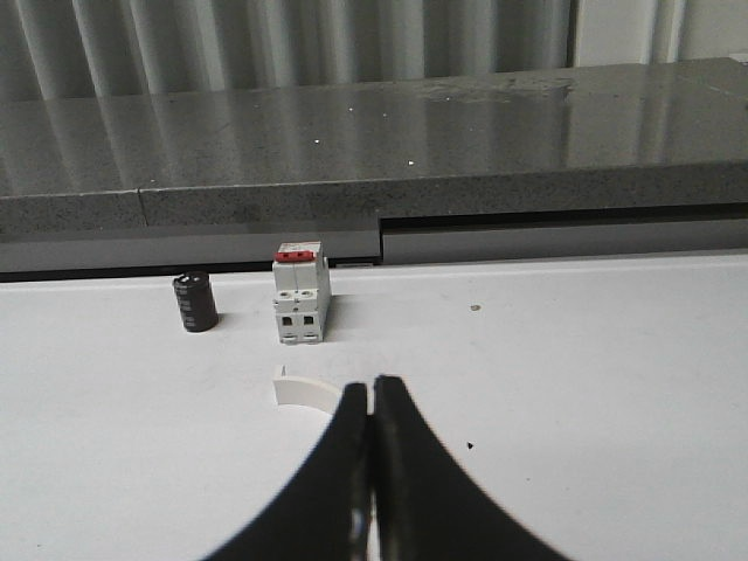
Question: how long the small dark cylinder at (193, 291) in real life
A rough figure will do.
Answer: My estimate is 52 mm.

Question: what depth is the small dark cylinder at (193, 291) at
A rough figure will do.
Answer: 481 mm from the camera.

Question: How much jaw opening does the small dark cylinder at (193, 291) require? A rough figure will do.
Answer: Best guess: 27 mm.

